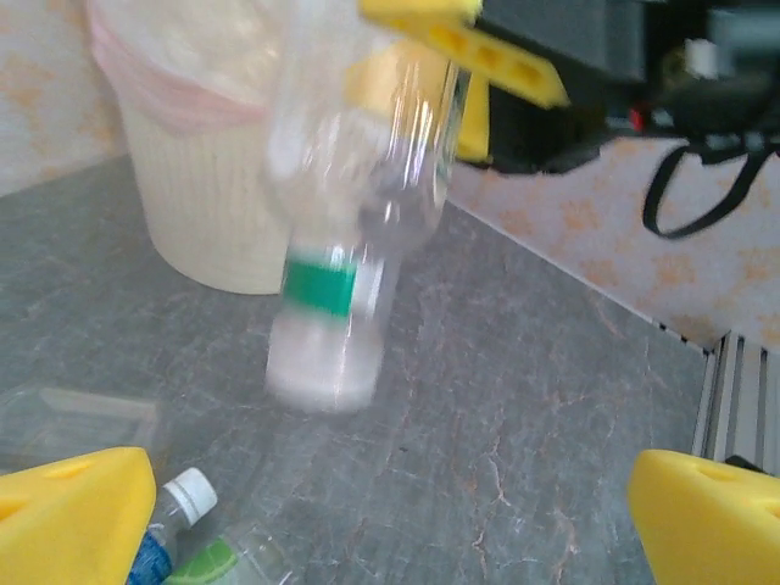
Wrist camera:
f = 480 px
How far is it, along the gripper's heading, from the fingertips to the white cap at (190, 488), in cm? 14.4 centimetres.
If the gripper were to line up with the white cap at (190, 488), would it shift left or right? Left.
